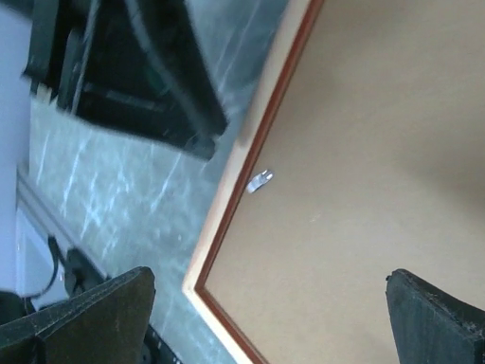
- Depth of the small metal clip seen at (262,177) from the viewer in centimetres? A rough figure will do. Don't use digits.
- twenty-eight centimetres
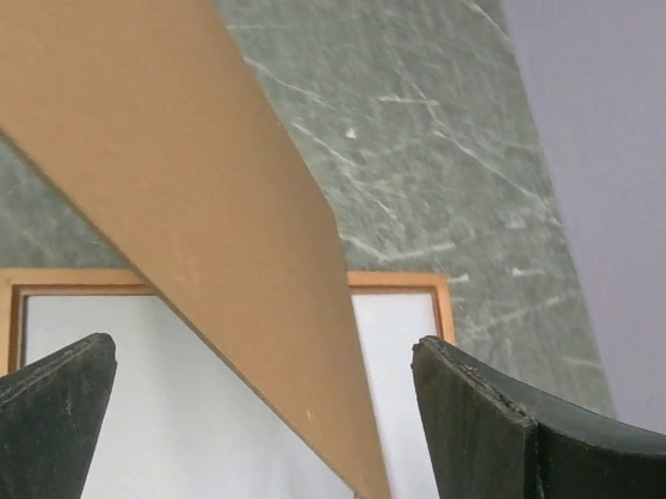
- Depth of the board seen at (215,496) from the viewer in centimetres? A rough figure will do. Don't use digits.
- forty-five centimetres
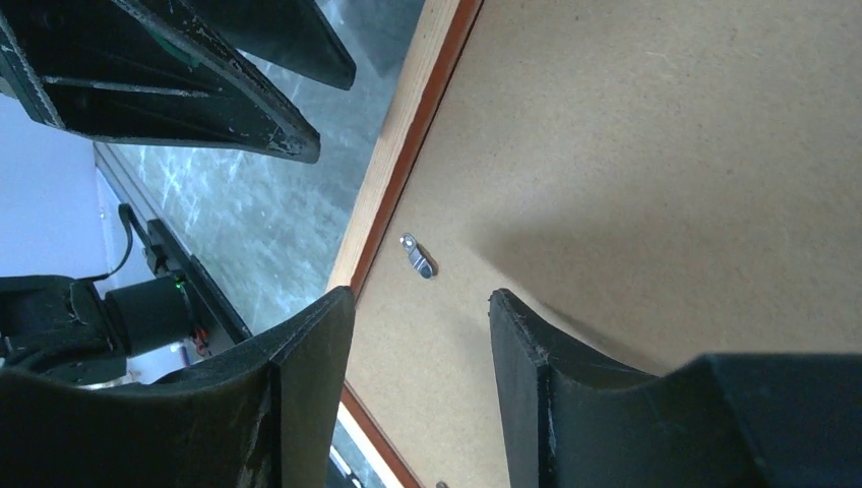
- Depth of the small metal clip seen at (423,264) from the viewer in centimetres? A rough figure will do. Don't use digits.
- nineteen centimetres
